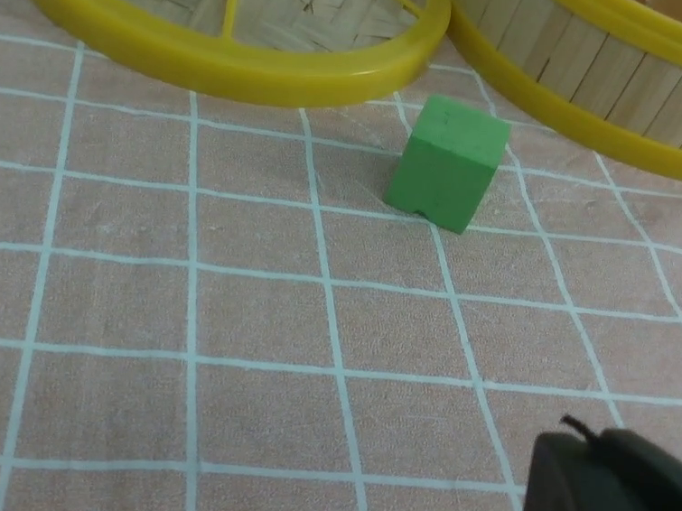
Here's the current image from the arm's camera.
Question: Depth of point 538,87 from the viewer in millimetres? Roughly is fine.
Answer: 402 mm

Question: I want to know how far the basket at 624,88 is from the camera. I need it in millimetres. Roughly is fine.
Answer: 384 mm

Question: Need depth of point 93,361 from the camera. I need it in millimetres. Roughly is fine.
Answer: 239 mm

